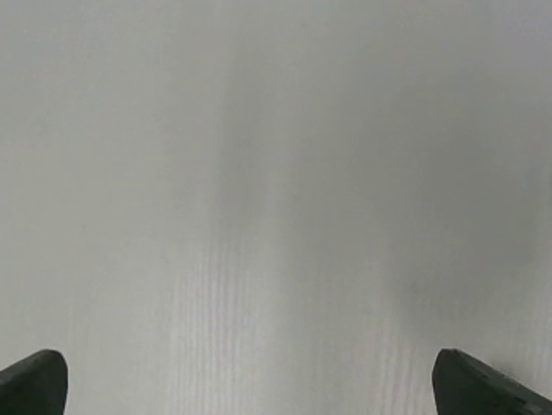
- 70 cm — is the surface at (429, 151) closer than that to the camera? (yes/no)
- Yes
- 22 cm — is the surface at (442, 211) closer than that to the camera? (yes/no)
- No
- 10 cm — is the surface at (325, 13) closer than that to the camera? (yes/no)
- No
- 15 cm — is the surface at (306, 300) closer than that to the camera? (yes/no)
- No
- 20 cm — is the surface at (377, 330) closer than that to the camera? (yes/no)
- No
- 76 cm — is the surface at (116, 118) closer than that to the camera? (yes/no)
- Yes
